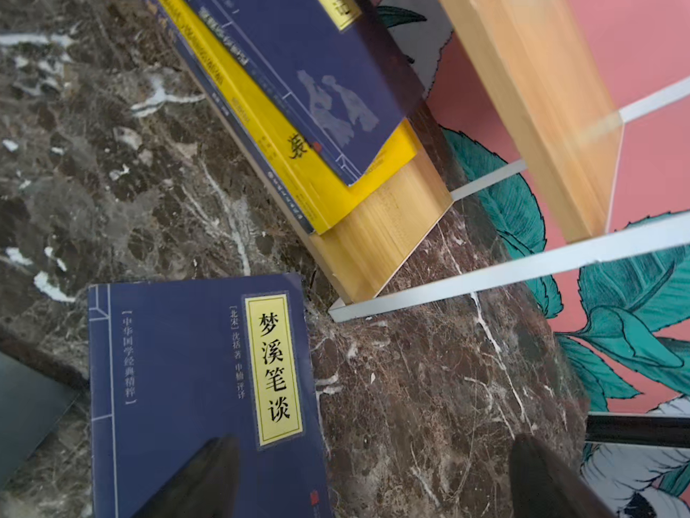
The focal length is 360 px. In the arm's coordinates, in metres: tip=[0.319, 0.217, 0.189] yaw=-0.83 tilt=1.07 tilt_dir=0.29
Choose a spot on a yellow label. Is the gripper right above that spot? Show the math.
Yellow label: pixel (275, 377)
Where the gripper would land: (188, 446)
Gap right in the picture ~ 0.046 m
Gap up in the picture ~ 0.039 m
Picture right, in the arm's axes = (cos(yaw), sin(yaw)) = (cos(-0.83), sin(-0.83)) = (0.675, -0.738)
Picture up, in the arm's axes = (-sin(yaw), cos(yaw)) = (0.738, 0.675)
Move = gap right * picture right + gap up * picture up = 0.046 * (0.675, -0.738) + 0.039 * (0.738, 0.675) = (0.060, -0.008) m
Target = tip + move = (0.319, 0.217) + (0.060, -0.008) = (0.379, 0.209) m
Length of the move = sqrt(0.060**2 + (-0.008)**2) = 0.061 m
Lined up (within 0.02 m)? 0.061 >= 0.02, so no
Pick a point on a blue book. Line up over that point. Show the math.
Blue book: pixel (200, 368)
Where the gripper would land: (188, 446)
Gap right in the picture ~ -0.003 m
Gap up in the picture ~ 0.041 m
Picture right, in the arm's axes = (cos(yaw), sin(yaw)) = (cos(-0.83), sin(-0.83)) = (0.675, -0.738)
Picture up, in the arm's axes = (-sin(yaw), cos(yaw)) = (0.738, 0.675)
Move = gap right * picture right + gap up * picture up = -0.003 * (0.675, -0.738) + 0.041 * (0.738, 0.675) = (0.028, 0.030) m
Target = tip + move = (0.319, 0.217) + (0.028, 0.030) = (0.347, 0.247) m
Length of the move = sqrt(0.028**2 + 0.030**2) = 0.041 m
Lined up before the move (within 0.02 m)? 0.041 >= 0.02, so no
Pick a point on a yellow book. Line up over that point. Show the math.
Yellow book: pixel (324, 199)
Where the gripper would land: (188, 446)
Gap right in the picture ~ 0.046 m
Gap up in the picture ~ 0.148 m
Picture right, in the arm's axes = (cos(yaw), sin(yaw)) = (cos(-0.83), sin(-0.83)) = (0.675, -0.738)
Picture up, in the arm's axes = (-sin(yaw), cos(yaw)) = (0.738, 0.675)
Move = gap right * picture right + gap up * picture up = 0.046 * (0.675, -0.738) + 0.148 * (0.738, 0.675) = (0.140, 0.066) m
Target = tip + move = (0.319, 0.217) + (0.140, 0.066) = (0.459, 0.283) m
Length of the move = sqrt(0.140**2 + 0.066**2) = 0.155 m
Lined up before the move (within 0.02 m)? 0.155 >= 0.02, so no
